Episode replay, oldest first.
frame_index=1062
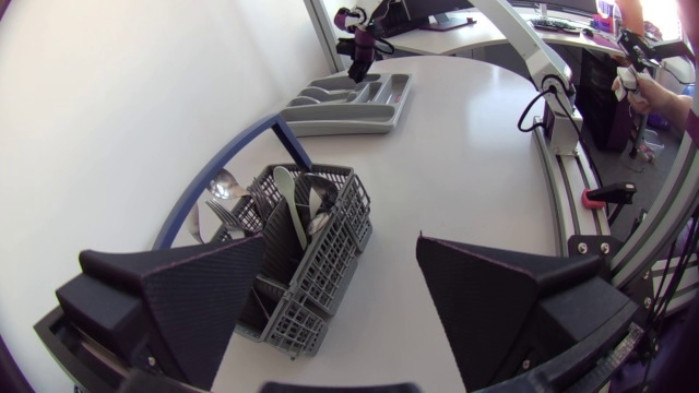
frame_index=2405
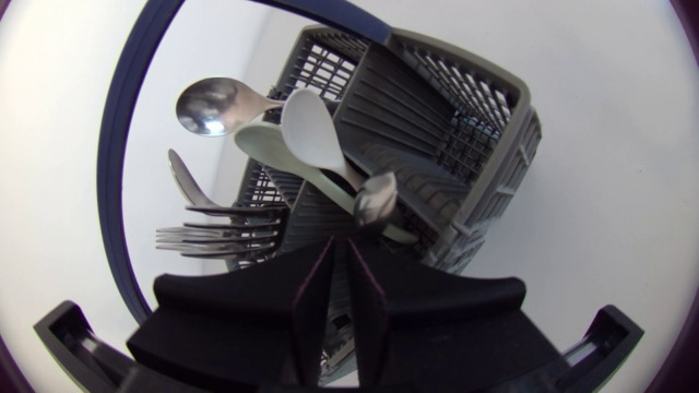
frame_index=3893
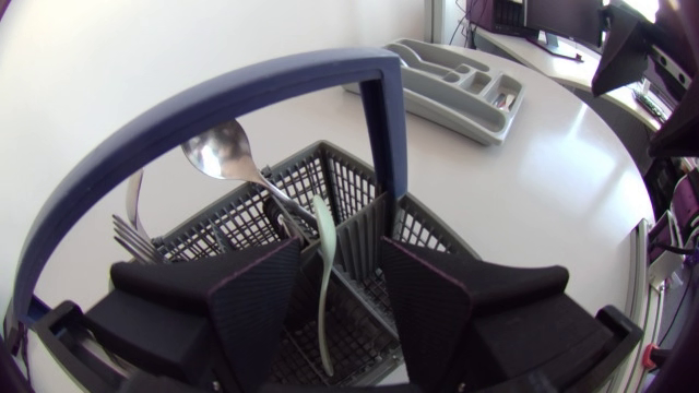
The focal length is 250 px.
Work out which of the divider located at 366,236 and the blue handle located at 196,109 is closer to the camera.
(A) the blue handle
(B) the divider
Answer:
(A) the blue handle
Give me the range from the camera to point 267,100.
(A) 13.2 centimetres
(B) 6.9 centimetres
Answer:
(B) 6.9 centimetres
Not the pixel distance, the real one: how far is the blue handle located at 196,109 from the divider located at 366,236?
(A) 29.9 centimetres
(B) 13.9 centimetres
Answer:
(B) 13.9 centimetres
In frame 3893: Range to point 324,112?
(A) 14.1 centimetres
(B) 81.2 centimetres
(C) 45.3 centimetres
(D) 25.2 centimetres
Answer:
(C) 45.3 centimetres
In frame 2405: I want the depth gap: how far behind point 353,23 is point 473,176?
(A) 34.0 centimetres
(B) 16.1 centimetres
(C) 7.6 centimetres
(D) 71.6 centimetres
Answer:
(C) 7.6 centimetres
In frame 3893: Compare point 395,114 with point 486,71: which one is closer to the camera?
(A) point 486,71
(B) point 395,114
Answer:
(B) point 395,114
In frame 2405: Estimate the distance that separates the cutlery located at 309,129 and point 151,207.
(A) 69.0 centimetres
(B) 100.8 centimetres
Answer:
(A) 69.0 centimetres
